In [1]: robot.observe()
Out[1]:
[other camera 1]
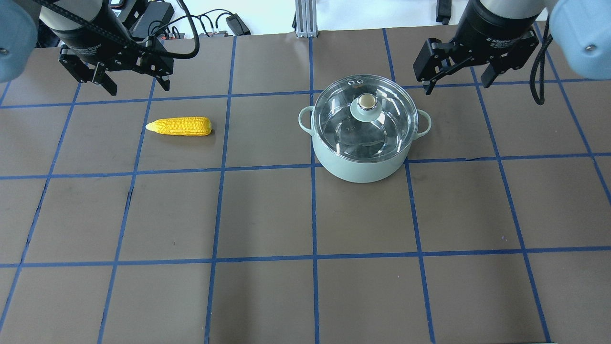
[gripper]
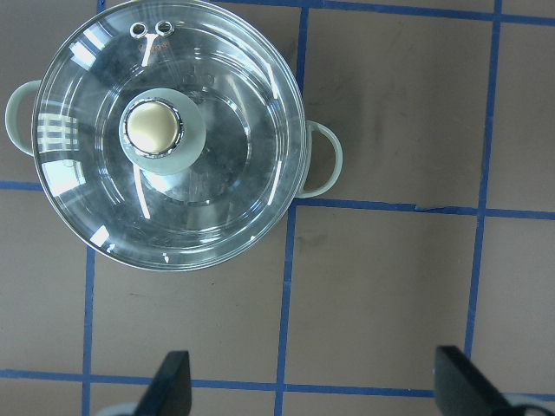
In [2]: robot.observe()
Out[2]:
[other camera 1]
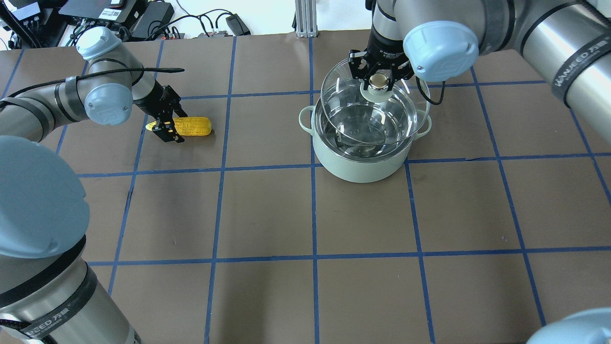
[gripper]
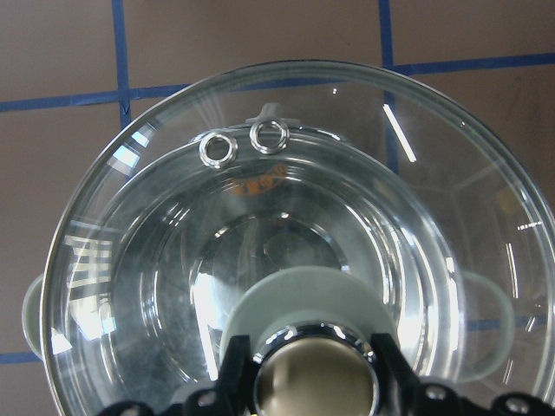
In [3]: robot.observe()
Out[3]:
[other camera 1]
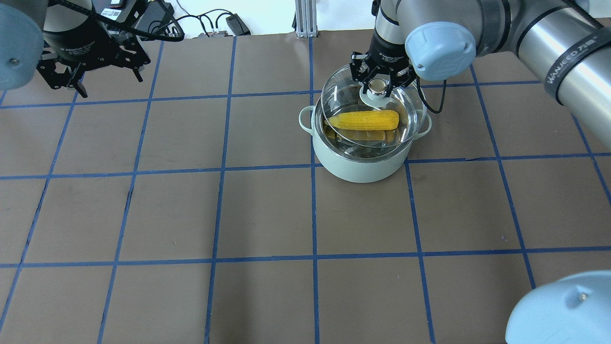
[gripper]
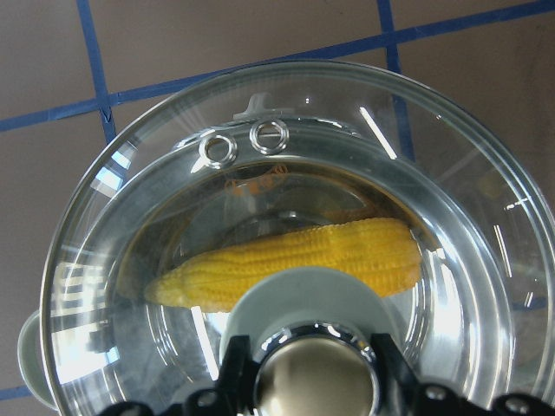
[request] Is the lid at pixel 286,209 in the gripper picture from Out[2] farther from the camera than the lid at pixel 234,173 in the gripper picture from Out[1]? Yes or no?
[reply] No.
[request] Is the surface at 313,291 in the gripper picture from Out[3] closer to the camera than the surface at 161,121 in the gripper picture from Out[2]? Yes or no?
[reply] Yes.
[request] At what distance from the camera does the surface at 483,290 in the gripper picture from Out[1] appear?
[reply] 20.0 inches.
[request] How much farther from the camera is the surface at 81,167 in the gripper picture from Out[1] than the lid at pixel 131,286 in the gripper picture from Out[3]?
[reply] 6.2 inches.
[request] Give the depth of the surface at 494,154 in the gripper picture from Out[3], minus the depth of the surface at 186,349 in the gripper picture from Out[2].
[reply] -2.4 inches.
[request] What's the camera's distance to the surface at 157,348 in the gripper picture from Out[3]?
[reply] 9.7 inches.
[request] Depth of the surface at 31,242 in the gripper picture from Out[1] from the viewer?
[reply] 19.3 inches.
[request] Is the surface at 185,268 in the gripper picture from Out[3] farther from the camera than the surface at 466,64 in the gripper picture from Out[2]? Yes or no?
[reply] No.
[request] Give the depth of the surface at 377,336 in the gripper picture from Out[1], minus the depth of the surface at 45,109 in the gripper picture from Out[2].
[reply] 5.4 inches.
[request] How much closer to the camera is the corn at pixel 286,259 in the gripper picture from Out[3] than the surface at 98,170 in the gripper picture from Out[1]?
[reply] 6.3 inches.
